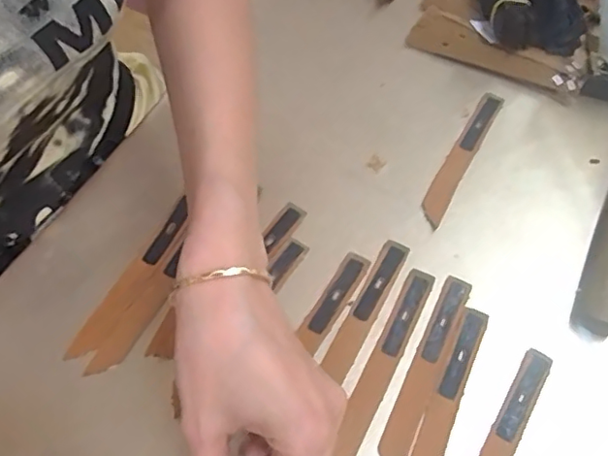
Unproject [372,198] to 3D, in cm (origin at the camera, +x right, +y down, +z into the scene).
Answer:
(4.8, -2.0, 38.1)

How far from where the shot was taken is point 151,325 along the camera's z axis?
346mm

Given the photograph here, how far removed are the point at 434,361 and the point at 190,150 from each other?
0.18 m

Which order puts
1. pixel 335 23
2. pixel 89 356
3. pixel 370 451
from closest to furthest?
pixel 370 451, pixel 89 356, pixel 335 23

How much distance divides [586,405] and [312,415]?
176mm

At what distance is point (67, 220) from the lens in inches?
15.19

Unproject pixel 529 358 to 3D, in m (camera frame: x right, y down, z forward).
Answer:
(0.135, 0.078, 0.325)

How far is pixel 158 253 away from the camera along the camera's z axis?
0.37 meters

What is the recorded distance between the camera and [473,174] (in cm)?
39.3

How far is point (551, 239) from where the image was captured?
0.36 meters

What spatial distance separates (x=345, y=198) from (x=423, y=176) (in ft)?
0.19

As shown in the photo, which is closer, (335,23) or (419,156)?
(419,156)

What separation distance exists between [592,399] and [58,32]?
1.082 feet

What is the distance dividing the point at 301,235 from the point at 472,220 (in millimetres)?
116

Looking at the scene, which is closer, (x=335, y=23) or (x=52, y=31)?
(x=52, y=31)

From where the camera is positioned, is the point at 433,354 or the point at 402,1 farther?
the point at 402,1

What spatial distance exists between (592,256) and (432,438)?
156 mm

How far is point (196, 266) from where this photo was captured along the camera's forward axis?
262mm

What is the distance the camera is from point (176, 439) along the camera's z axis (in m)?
0.32

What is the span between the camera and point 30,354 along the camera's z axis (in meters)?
0.34

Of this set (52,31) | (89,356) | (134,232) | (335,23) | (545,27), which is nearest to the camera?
(52,31)

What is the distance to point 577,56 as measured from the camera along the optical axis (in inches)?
16.99

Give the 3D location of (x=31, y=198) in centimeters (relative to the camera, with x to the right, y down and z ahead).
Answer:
(-16.3, -1.8, 35.4)
